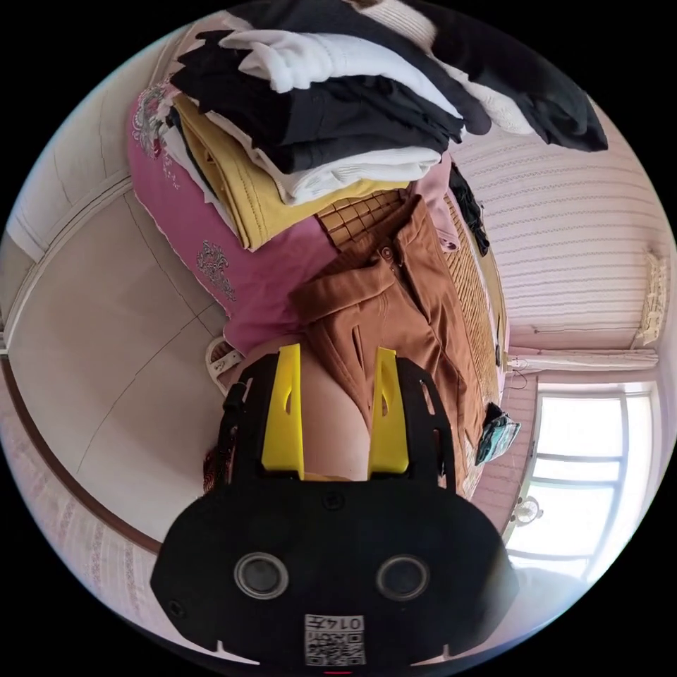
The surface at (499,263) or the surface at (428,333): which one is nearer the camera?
The surface at (428,333).
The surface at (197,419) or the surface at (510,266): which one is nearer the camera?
The surface at (197,419).
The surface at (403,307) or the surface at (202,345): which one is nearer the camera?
The surface at (403,307).
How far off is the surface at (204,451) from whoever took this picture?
About 52.3 cm.
